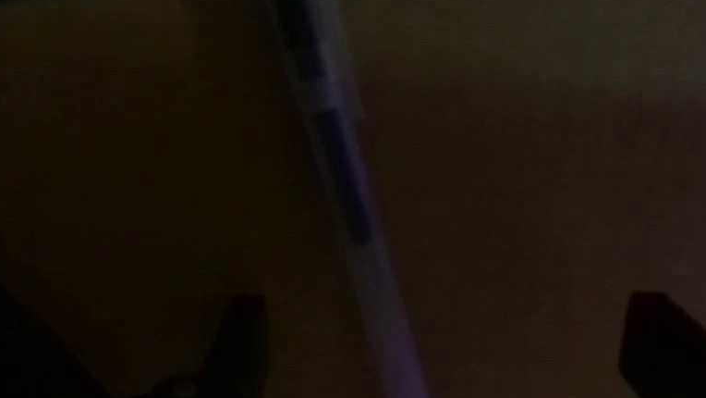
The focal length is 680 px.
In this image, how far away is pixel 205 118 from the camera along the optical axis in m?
0.144

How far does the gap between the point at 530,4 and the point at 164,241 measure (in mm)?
98

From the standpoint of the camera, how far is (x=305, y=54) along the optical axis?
0.146 m

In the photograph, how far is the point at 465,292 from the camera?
0.174m

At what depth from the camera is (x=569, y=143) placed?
0.171 metres

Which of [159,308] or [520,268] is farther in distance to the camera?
[520,268]

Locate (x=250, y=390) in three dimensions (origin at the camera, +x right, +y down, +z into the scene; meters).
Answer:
(-0.020, 0.038, 0.131)

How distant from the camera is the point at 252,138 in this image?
14.8 cm

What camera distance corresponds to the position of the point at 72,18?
13.2 centimetres

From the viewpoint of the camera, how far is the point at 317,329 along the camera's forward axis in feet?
0.539

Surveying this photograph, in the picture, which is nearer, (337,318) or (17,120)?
(17,120)

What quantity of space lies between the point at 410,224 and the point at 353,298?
0.023 meters

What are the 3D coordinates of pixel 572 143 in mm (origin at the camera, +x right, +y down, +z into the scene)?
(54, -13, 171)

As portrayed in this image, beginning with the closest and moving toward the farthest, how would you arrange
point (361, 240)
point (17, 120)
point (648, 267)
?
point (17, 120) < point (361, 240) < point (648, 267)

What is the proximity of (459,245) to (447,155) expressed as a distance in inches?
0.92

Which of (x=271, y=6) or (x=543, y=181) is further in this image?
(x=543, y=181)

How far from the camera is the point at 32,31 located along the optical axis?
0.131 meters

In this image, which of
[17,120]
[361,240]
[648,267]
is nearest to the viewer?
[17,120]

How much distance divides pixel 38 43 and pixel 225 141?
0.133 ft

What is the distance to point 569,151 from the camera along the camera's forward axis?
171 millimetres

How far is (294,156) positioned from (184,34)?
3.4 centimetres

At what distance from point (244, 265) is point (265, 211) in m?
0.014

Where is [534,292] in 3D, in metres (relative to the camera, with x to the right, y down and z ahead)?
(0.048, 0.025, 0.180)
